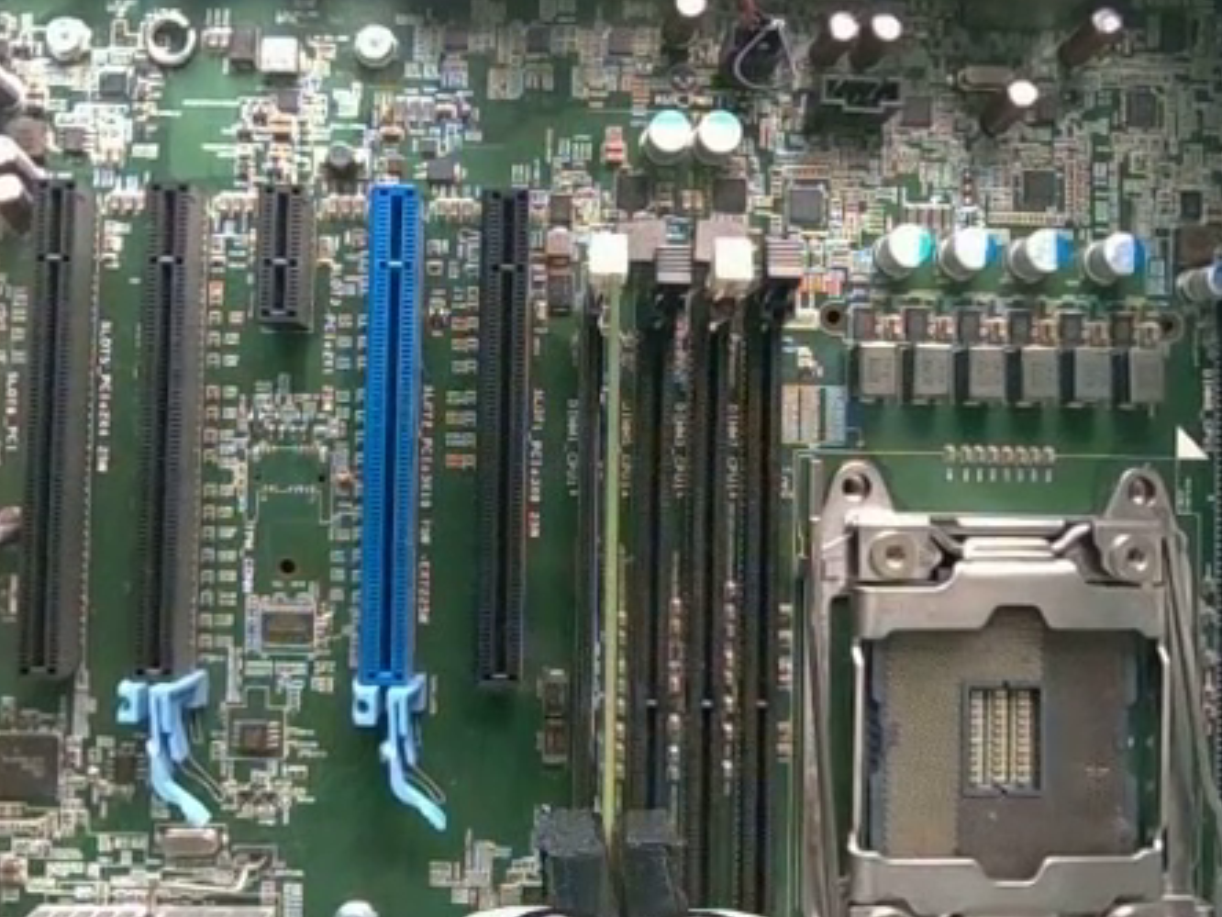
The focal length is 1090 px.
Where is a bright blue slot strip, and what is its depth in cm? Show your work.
Position in the image: (394, 455)
Opposite edges: (377, 183), (400, 799)
Span in the image = sqrt((400 - 377)^2 + (799 - 183)^2) = 616 px
Actual span ≈ 11.0 cm
Depth = focal length * actual span / span in the image = 1090 * 11.0 / 616 = 19.5 cm
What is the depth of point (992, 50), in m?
0.213
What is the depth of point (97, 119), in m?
0.206
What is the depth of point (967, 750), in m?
0.204
